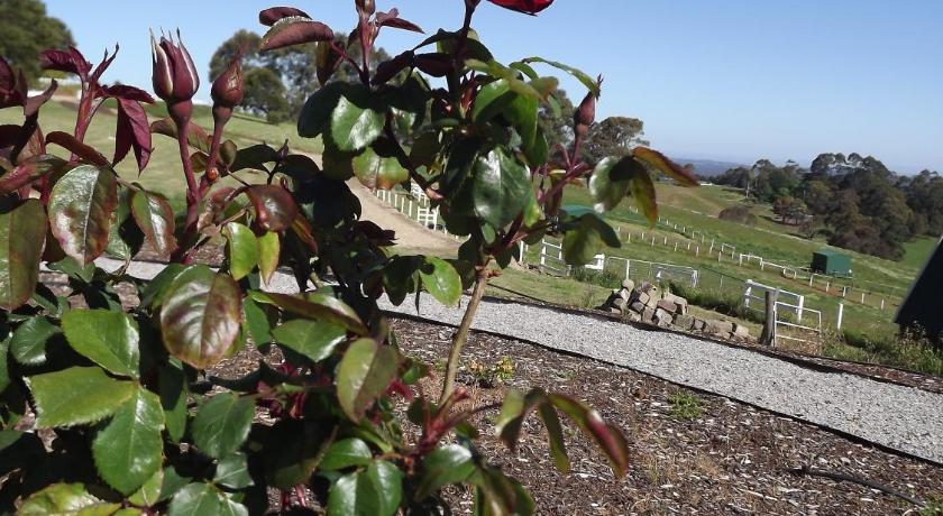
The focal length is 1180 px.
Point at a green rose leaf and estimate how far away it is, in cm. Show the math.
Location: (76, 396)
Edge pixels: (34, 399), (136, 390)
Apparent size = √((136 - 34)² + (399 - 390)²) = 102 px
Real size ≈ 5.6 cm
Depth = focal length × real size / apparent size = 1180 × 5.6 / 102 = 64.8 cm
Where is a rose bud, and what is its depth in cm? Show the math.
Location: (174, 75)
Edge pixels: (162, 35), (188, 117)
Apparent size = √((188 - 162)² + (117 - 35)²) = 86 px
Real size ≈ 4.8 cm
Depth = focal length × real size / apparent size = 1180 × 4.8 / 86 = 65.9 cm
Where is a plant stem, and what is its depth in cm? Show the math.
Location: (464, 332)
Edge pixels: (440, 403), (486, 264)
Apparent size = √((486 - 440)² + (403 - 264)²) = 146 px
Real size ≈ 9.2 cm
Depth = focal length × real size / apparent size = 1180 × 9.2 / 146 = 74.4 cm
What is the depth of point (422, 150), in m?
0.72
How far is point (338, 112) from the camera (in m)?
0.69
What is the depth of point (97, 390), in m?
0.65
